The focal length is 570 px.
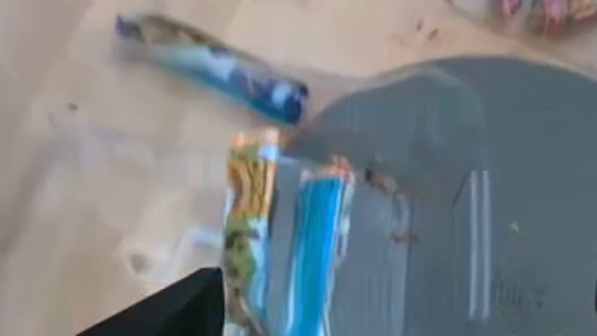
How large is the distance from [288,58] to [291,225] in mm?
132

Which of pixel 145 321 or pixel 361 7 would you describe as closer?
pixel 145 321

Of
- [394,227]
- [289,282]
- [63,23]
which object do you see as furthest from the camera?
[63,23]

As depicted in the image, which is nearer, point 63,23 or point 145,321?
point 145,321

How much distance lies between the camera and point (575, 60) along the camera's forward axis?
0.43 m

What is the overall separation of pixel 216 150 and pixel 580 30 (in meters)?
0.30

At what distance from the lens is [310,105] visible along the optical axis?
15.41 inches

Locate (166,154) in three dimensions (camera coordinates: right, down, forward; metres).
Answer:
(-0.083, -0.009, 0.369)

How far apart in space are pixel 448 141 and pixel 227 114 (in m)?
0.15

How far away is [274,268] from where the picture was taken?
0.33 metres

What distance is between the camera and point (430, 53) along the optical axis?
16.51 inches

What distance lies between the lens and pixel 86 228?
0.34 metres

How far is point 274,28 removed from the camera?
41.8cm

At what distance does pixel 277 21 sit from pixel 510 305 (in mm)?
257

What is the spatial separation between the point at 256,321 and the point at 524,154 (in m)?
0.22

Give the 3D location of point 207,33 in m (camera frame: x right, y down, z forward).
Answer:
(-0.063, -0.095, 0.412)

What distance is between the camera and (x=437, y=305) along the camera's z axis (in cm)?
33.5

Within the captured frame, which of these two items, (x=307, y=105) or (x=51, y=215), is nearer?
(x=51, y=215)

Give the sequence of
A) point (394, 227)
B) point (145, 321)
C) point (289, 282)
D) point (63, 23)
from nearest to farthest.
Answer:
1. point (145, 321)
2. point (289, 282)
3. point (394, 227)
4. point (63, 23)

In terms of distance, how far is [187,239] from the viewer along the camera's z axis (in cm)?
34.6

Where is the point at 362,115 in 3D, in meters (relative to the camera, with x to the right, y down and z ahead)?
(0.045, -0.036, 0.390)

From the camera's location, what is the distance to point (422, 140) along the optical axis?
0.38 m

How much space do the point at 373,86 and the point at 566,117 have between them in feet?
0.48
